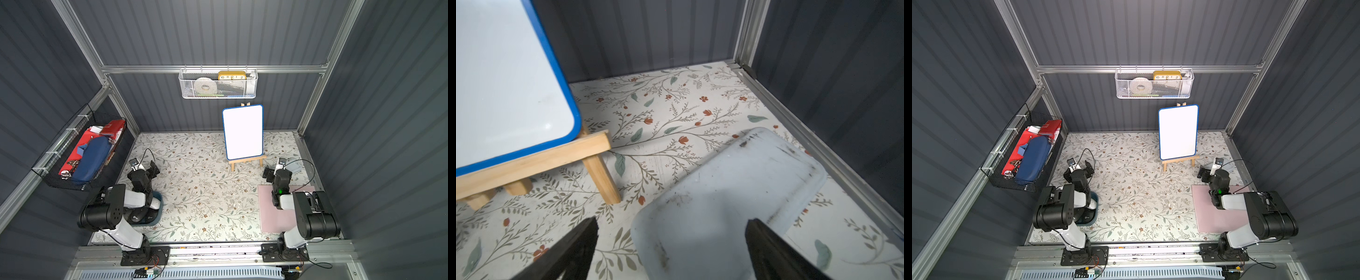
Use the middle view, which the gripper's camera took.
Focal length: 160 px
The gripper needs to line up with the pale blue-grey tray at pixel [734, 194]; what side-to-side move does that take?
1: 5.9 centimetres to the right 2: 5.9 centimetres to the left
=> 1
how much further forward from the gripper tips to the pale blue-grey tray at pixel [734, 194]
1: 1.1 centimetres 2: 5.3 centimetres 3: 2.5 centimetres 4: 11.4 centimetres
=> 2
